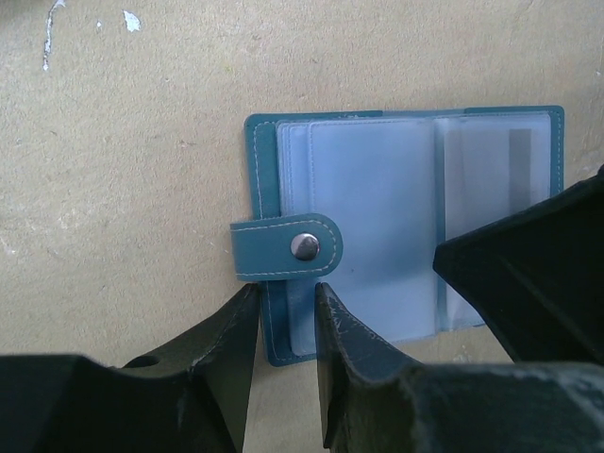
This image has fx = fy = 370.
Query: How far is the spot at pixel (221, 203) from where the picture was taken?
Result: 145 millimetres
Query: From the viewpoint of this shot, is the spot at pixel (78, 308) under 300 millimetres away? (yes/no)
Result: yes
Query: Between the spot at pixel (296, 159) and the spot at pixel (360, 218), what's the distance?
Result: 36 millimetres
Query: Estimate how far from the lens the spot at pixel (176, 213) is.
Result: 141 millimetres
Query: From the camera, how far is the spot at pixel (296, 159)?
Result: 142 millimetres
Query: Judging from the image, how far is the spot at pixel (176, 213) from the spot at pixel (221, 203)?
Result: 18 millimetres
Query: From the spot at pixel (185, 132), how far is the spot at pixel (159, 170)?
Result: 18 millimetres
Query: please estimate depth for the spot at pixel (159, 170)
Result: 138 millimetres
